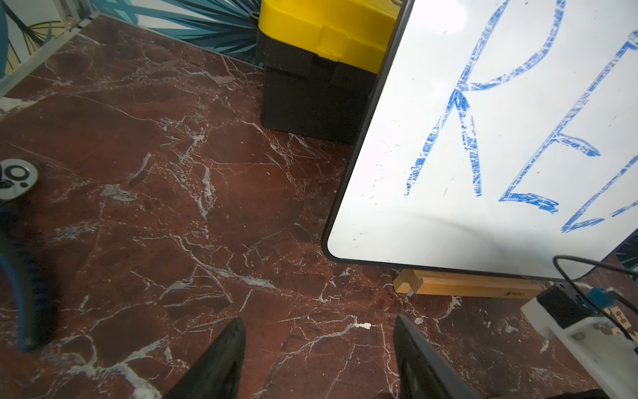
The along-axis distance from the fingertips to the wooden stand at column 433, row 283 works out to 4.4 in.
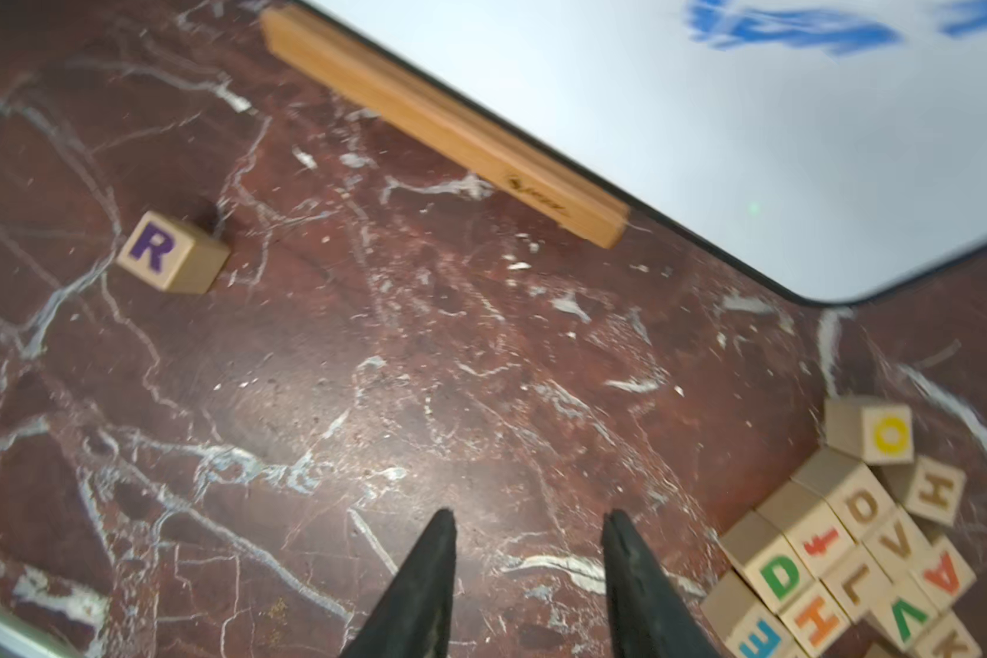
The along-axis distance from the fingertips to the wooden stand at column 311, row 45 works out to 6.0 in.
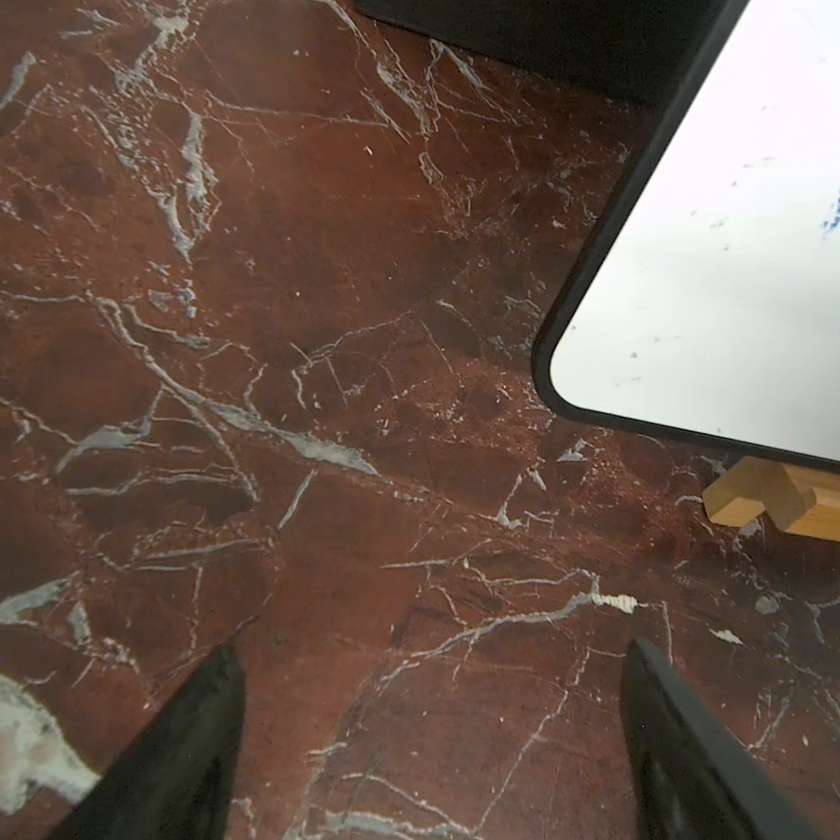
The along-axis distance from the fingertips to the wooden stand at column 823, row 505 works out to 3.6 in.
